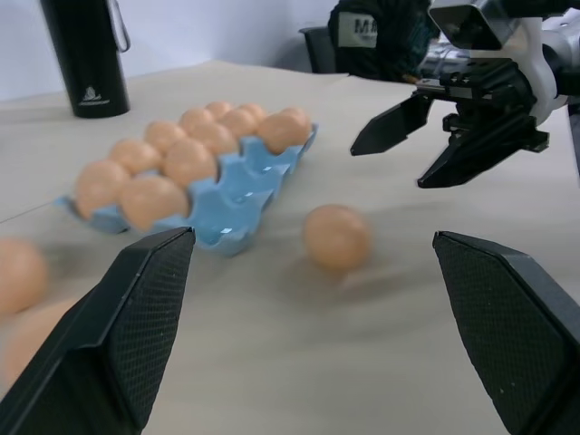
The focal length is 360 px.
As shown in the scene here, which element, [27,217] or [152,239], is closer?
[152,239]

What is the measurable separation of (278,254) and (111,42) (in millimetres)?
431

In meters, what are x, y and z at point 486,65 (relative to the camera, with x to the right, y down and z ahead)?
(0.123, -0.095, 0.220)

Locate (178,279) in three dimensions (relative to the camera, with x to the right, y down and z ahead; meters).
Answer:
(-0.027, 0.015, 0.089)

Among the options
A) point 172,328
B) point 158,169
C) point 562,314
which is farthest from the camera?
point 158,169

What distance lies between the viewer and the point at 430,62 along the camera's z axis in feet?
0.838

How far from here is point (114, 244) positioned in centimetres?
25.5

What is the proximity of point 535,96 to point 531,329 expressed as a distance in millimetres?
207

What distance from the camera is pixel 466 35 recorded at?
213mm

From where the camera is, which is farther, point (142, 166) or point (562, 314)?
point (142, 166)

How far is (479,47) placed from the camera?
0.711 ft

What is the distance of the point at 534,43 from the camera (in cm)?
20.3

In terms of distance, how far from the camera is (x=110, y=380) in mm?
59

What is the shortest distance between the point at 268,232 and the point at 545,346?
0.208 m

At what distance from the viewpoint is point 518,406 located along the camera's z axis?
0.067 meters

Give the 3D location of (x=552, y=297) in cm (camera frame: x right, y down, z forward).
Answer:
(4.8, 1.5, 6.5)

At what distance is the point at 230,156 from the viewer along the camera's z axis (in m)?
0.300

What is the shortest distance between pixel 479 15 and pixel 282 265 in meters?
0.181

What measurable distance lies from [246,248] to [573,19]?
23.8 cm

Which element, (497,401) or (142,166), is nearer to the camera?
(497,401)

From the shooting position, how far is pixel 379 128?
0.920 ft

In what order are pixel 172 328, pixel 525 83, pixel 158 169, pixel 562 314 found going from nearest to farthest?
pixel 562 314, pixel 172 328, pixel 525 83, pixel 158 169

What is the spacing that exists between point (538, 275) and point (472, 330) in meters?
0.020
